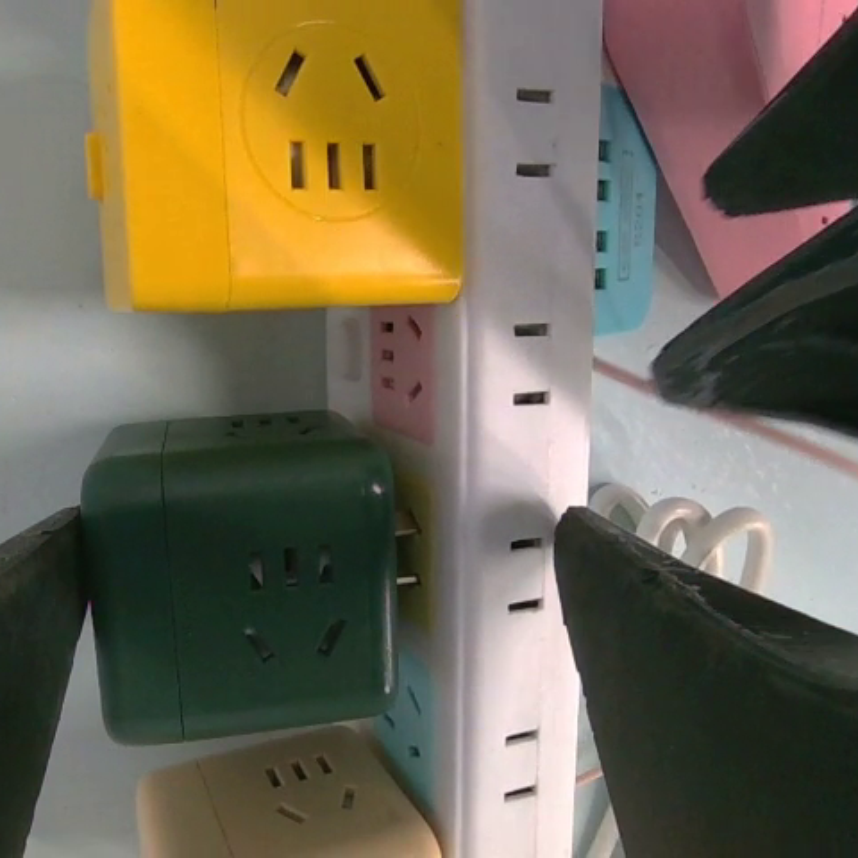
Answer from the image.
**If the pink power strip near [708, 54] is pushed straight away from the plug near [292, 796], which way does the pink power strip slide in the image, left or right?**
right

**Between the plug and the pink power strip, which has the smaller pixel column number, counting from the image's left edge: the pink power strip or the plug?**
the plug

